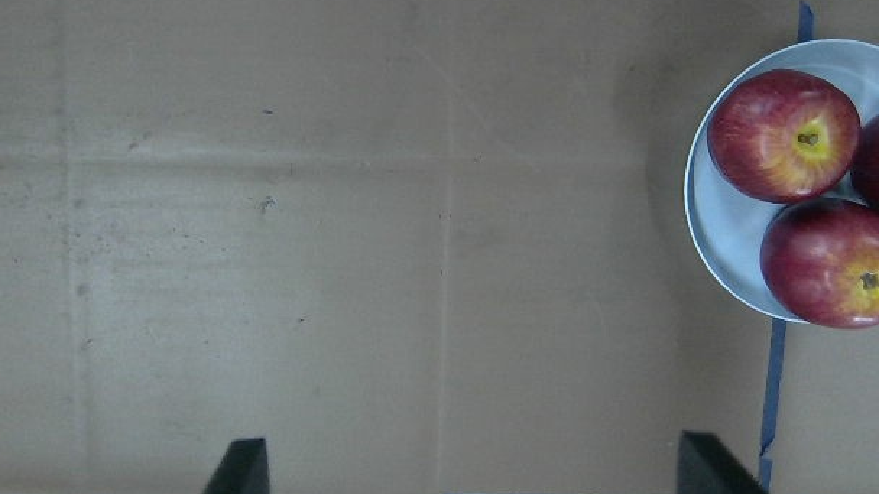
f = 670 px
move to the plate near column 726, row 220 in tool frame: Right: 19 cm; up: 2 cm; forward: 29 cm.
